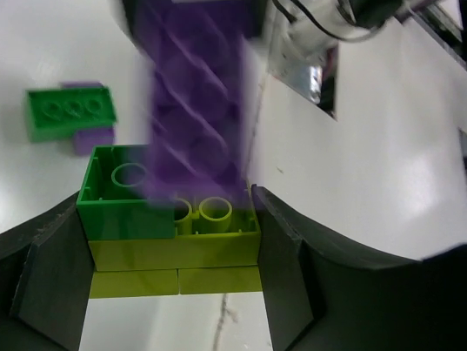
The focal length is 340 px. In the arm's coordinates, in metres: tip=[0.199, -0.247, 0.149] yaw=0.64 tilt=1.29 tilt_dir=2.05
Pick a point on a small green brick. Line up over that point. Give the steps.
Small green brick: at (155, 282)
Going straight down, the gripper lands at: (95, 237)
Gap right in the image: about -0.007 m (measured in the arm's xy plane; from this camera angle, the point appears right of the landing spot)
Gap up in the image: about -0.036 m
Image right, in the arm's axes = (cos(yaw), sin(yaw)) = (cos(0.64), sin(0.64)) = (0.802, 0.597)
Image up, in the arm's axes = (-sin(yaw), cos(yaw)) = (-0.597, 0.802)
Move = gap right * image right + gap up * image up = -0.007 * (0.802, 0.597) + (-0.036) * (-0.597, 0.802) = (0.016, -0.033) m
New position = tip + move = (0.199, -0.247) + (0.016, -0.033) = (0.215, -0.280) m
Distance to move = sqrt(0.016^2 + (-0.033)^2) = 0.037 m
Lined up already (within 0.02 m)? 0.037 >= 0.02, so no
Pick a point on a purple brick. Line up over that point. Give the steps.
Purple brick: at (87, 138)
Going straight down, the gripper lands at: (95, 237)
Gap right in the image: about -0.018 m
Gap up in the image: about 0.072 m
Image right, in the arm's axes = (cos(yaw), sin(yaw)) = (cos(0.64), sin(0.64)) = (0.802, 0.597)
Image up, in the arm's axes = (-sin(yaw), cos(yaw)) = (-0.597, 0.802)
Move = gap right * image right + gap up * image up = -0.018 * (0.802, 0.597) + 0.072 * (-0.597, 0.802) = (-0.057, 0.047) m
New position = tip + move = (0.199, -0.247) + (-0.057, 0.047) = (0.142, -0.200) m
Distance to move = sqrt((-0.057)^2 + 0.047^2) = 0.074 m
Lined up already (within 0.02 m)? 0.074 >= 0.02, so no
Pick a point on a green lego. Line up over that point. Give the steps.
Green lego: at (56, 112)
Going straight down, the gripper lands at: (95, 237)
Gap right in the image: about -0.044 m
Gap up in the image: about 0.084 m
Image right, in the arm's axes = (cos(yaw), sin(yaw)) = (cos(0.64), sin(0.64)) = (0.802, 0.597)
Image up, in the arm's axes = (-sin(yaw), cos(yaw)) = (-0.597, 0.802)
Move = gap right * image right + gap up * image up = -0.044 * (0.802, 0.597) + 0.084 * (-0.597, 0.802) = (-0.085, 0.041) m
New position = tip + move = (0.199, -0.247) + (-0.085, 0.041) = (0.114, -0.206) m
Distance to move = sqrt((-0.085)^2 + 0.041^2) = 0.094 m
Lined up already (within 0.02 m)? 0.094 >= 0.02, so no
